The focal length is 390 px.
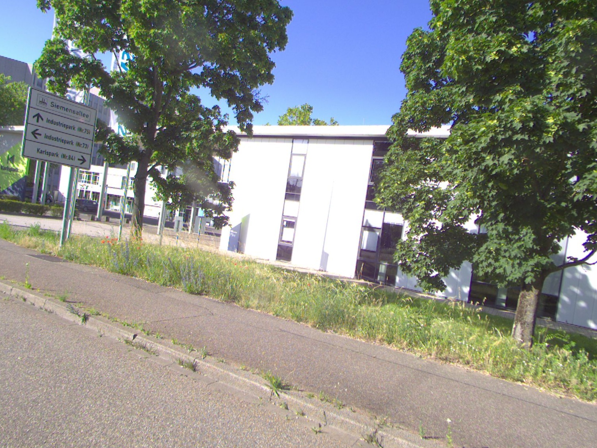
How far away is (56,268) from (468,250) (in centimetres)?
944

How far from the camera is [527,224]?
21.5ft

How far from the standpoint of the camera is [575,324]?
56.0 ft

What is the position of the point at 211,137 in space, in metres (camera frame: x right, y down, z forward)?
(-2.80, -2.69, 12.55)

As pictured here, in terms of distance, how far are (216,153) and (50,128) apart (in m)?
5.23

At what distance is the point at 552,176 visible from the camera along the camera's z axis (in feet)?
23.1

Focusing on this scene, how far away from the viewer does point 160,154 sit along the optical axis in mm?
15333

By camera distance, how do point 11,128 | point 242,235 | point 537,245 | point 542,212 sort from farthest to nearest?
point 11,128 > point 242,235 > point 537,245 > point 542,212

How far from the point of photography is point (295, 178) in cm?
2466

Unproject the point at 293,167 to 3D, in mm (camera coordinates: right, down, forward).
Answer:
(-305, -3449, 24783)

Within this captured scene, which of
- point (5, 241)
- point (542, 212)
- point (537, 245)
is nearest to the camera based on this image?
point (542, 212)

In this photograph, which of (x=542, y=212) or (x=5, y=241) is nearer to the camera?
(x=542, y=212)

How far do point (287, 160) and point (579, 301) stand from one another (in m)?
16.7

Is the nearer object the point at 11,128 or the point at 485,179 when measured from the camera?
the point at 485,179

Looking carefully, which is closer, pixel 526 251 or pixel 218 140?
pixel 526 251

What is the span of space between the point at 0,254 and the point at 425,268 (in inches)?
403

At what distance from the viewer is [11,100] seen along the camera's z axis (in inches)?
1768

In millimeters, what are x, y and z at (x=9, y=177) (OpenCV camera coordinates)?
(-33663, -5165, 44567)

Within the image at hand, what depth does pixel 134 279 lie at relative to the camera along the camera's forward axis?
27.7 feet

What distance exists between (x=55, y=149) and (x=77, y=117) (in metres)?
1.11

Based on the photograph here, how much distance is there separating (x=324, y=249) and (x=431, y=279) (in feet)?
44.5

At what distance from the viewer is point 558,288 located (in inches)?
689

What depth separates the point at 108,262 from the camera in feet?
31.4
